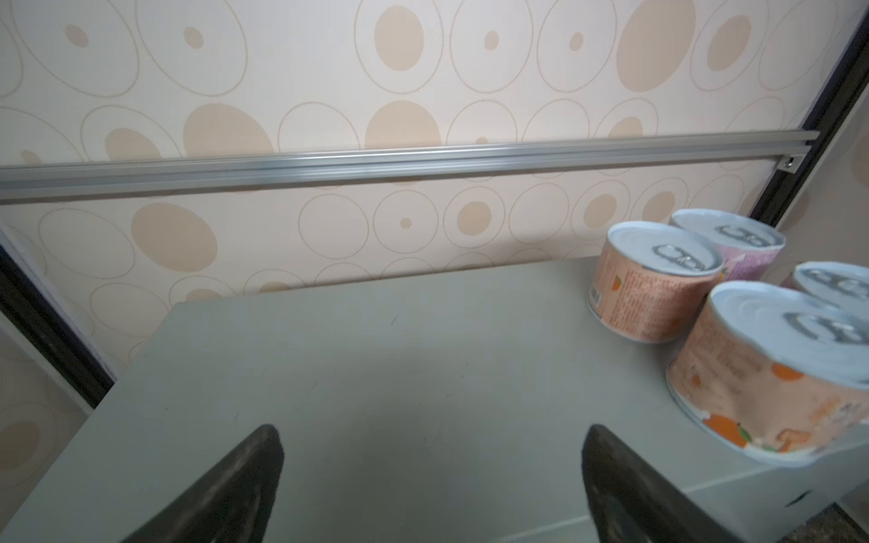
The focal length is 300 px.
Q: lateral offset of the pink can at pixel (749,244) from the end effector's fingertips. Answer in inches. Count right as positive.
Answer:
9.6
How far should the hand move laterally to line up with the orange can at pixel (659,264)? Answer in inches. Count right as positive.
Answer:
6.3
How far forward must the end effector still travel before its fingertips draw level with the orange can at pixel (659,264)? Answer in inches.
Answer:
5.0
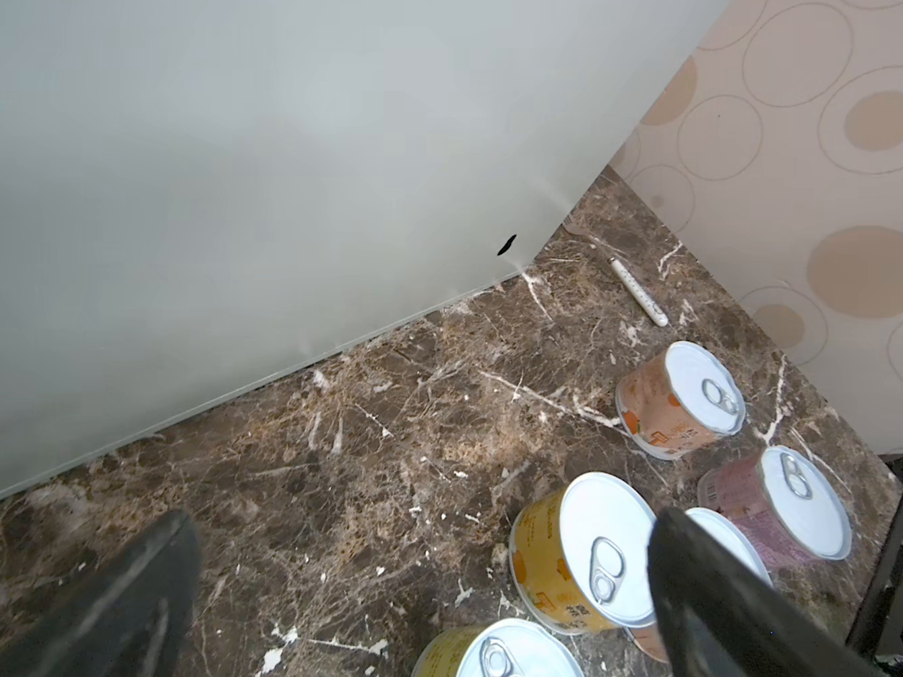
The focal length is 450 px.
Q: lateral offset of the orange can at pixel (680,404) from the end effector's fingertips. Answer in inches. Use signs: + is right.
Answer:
8.0
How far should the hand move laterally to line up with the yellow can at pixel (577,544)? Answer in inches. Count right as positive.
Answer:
3.6
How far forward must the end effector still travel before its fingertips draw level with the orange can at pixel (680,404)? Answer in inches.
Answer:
8.1
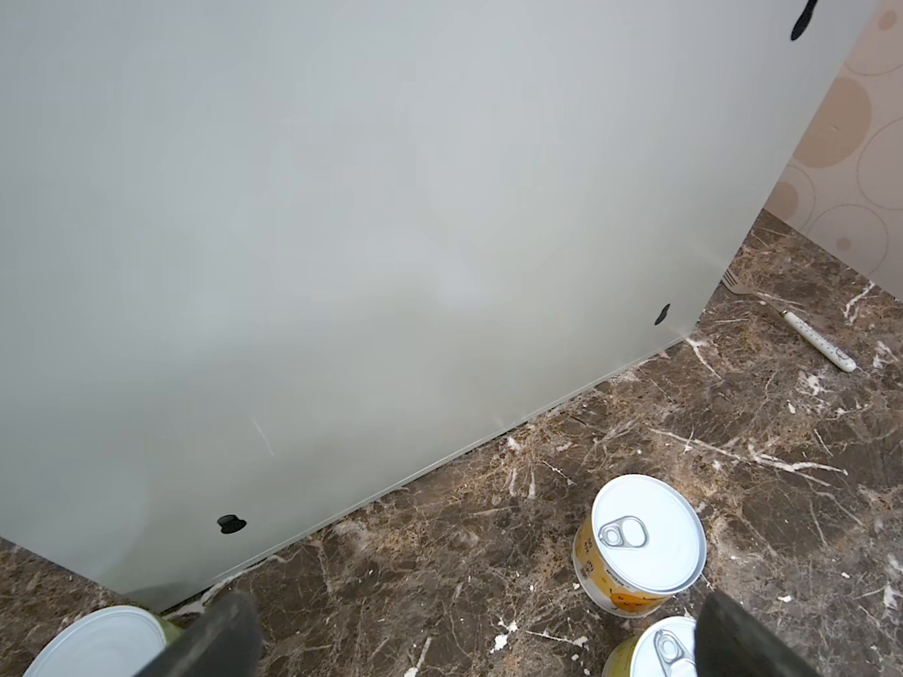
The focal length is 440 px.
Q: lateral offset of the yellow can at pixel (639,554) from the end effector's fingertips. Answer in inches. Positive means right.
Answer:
4.3
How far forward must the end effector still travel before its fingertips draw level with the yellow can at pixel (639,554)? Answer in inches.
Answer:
5.6
